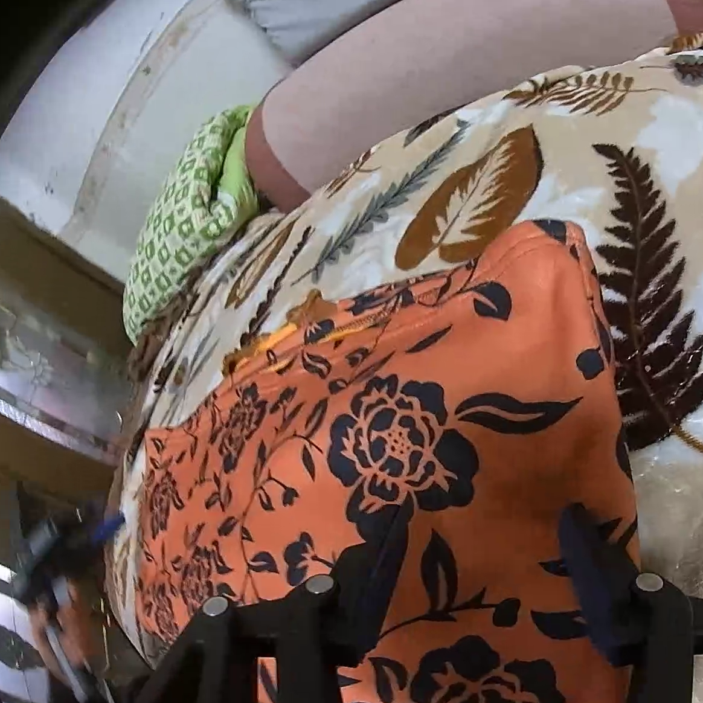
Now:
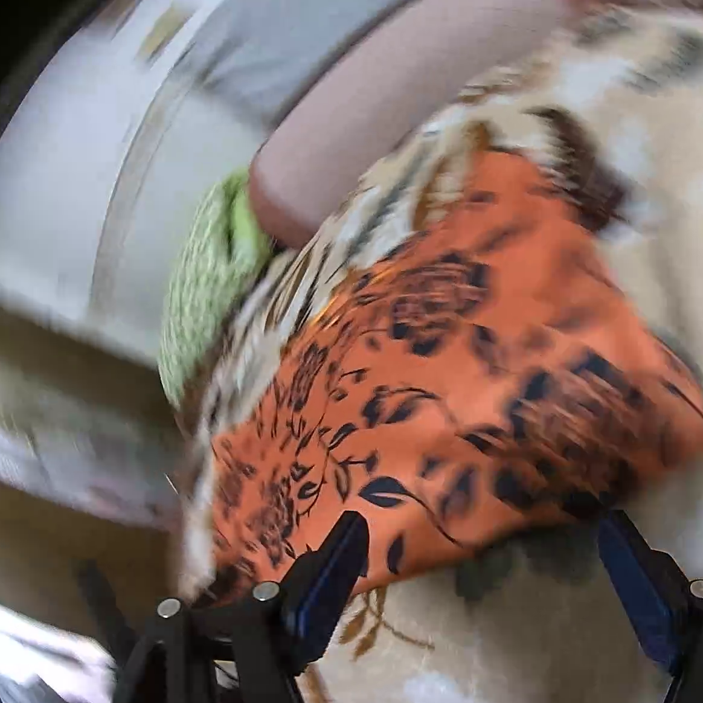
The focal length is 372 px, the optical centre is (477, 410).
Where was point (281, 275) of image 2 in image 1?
[257, 241]
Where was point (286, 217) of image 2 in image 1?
[276, 175]
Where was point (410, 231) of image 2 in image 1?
[397, 270]
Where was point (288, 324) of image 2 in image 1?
[247, 312]
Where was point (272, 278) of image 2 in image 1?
[249, 239]
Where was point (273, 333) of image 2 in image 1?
[233, 312]
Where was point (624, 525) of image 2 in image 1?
on the gripper
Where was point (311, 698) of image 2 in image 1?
out of view
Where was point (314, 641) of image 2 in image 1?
on the gripper
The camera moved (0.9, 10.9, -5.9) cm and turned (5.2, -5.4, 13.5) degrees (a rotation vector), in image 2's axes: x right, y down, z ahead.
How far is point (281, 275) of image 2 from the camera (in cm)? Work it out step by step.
Same point in image 1: (257, 241)
Lens distortion: too large to triangulate
Estimated depth ≈ 61.4 cm
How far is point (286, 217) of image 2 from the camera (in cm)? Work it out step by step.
Same point in image 1: (276, 175)
Lens distortion: too large to triangulate
Estimated depth ≈ 59.3 cm
